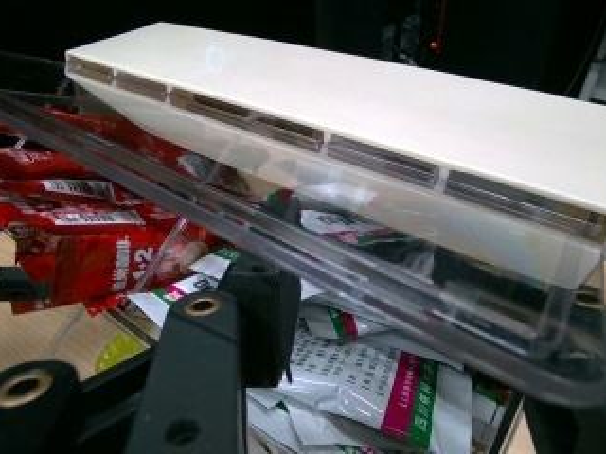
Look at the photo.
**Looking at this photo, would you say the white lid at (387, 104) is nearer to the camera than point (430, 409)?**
No.

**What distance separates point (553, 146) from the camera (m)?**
0.120 m.

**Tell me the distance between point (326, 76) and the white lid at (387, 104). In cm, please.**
3.8 cm.

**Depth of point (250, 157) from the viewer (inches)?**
6.5 in.

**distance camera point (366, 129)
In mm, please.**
139 mm.

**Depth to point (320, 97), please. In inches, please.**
6.3 in.

